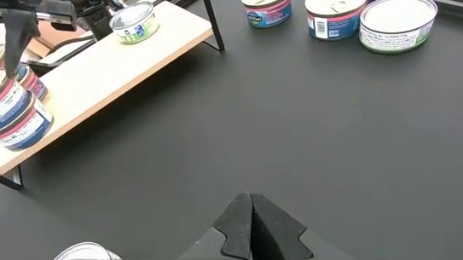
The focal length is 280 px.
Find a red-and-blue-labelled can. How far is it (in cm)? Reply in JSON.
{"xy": [264, 20], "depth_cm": 47.2}
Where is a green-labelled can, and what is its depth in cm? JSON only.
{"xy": [134, 24], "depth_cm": 46.5}
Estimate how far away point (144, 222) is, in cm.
31.9
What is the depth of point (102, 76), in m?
0.454
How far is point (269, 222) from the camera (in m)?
0.077
